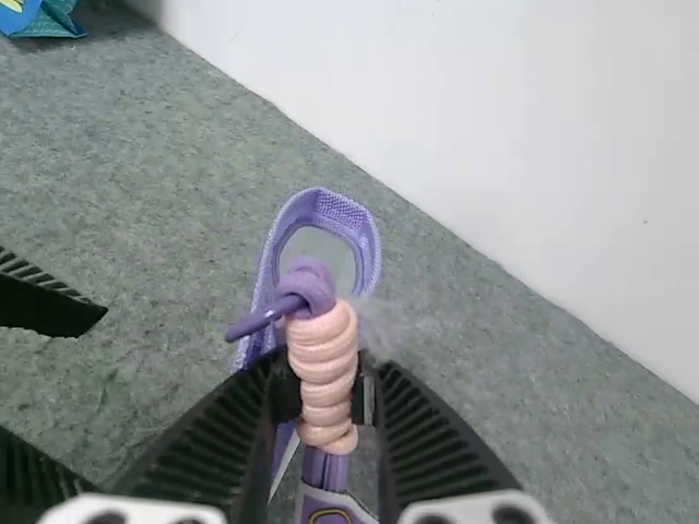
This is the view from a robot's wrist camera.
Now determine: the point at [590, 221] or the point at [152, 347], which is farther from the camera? The point at [590, 221]
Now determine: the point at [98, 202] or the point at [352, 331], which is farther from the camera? The point at [98, 202]
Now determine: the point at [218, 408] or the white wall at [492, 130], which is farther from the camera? The white wall at [492, 130]
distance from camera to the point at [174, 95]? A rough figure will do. 0.54 m
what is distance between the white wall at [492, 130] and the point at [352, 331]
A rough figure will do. 0.41 m
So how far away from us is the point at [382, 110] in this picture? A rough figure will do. 0.52 m
